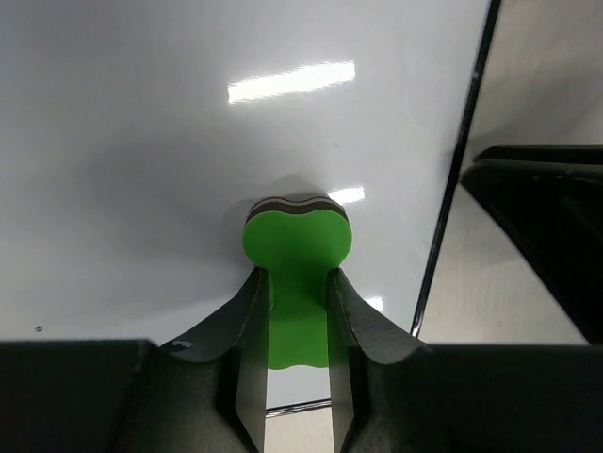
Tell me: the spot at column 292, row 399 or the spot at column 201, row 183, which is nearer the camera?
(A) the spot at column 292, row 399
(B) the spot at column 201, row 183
B
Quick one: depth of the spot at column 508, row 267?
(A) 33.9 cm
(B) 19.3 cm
B
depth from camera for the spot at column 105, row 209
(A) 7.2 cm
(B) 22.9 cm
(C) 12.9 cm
C
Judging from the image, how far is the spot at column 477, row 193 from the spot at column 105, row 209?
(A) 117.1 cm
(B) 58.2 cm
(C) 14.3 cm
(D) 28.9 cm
C
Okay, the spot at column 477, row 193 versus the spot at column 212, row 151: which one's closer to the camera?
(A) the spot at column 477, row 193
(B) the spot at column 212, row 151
B
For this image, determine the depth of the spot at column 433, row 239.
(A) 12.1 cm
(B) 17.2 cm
B
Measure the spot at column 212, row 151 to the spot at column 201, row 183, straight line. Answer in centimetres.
1.2 cm.
